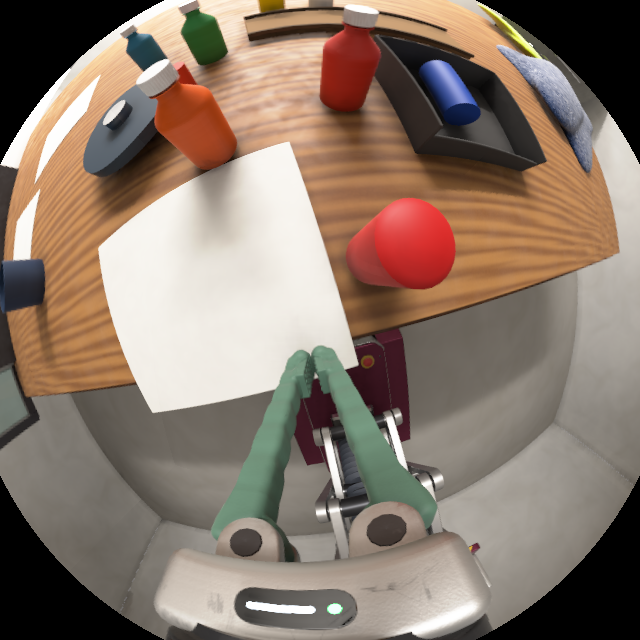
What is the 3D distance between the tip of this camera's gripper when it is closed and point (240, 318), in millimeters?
82

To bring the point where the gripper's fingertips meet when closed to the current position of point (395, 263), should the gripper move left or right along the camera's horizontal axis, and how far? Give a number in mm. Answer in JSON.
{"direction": "right", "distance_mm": 43}

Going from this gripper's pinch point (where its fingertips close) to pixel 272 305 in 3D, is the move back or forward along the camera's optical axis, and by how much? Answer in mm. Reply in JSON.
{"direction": "forward", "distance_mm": 22}

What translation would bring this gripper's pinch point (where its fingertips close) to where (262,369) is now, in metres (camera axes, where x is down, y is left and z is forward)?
(0.014, 0.051, 0.033)

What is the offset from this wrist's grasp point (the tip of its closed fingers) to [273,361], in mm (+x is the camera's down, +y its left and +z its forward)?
(6, 40, 32)

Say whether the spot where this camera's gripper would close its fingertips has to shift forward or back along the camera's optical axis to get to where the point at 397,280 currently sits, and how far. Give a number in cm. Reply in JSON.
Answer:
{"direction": "back", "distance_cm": 6.5}

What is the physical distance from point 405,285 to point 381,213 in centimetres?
4.0

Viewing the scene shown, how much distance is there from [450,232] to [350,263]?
9.1 centimetres

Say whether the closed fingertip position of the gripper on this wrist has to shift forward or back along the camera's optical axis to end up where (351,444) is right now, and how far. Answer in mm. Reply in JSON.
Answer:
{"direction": "back", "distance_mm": 96}

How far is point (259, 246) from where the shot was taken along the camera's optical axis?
0.595 feet

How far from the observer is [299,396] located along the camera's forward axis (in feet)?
0.424

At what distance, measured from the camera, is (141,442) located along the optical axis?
1.072m

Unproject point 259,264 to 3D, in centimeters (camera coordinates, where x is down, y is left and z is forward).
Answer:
(-5.0, 5.5, 18.4)

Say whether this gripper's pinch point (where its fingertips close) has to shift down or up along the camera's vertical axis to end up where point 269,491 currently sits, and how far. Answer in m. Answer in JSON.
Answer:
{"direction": "down", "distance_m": 0.022}

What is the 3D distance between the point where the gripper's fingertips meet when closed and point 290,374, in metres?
0.036

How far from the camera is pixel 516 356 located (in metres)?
1.072

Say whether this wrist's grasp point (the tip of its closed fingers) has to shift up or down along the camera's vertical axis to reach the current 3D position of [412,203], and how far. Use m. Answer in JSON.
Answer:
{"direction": "up", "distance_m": 0.096}

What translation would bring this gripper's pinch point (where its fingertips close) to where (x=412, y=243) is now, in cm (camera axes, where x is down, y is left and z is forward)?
(-7.4, -5.3, -7.2)

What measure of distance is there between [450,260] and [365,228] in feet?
0.189

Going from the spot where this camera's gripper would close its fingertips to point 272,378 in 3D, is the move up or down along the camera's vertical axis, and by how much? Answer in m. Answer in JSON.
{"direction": "down", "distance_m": 0.024}
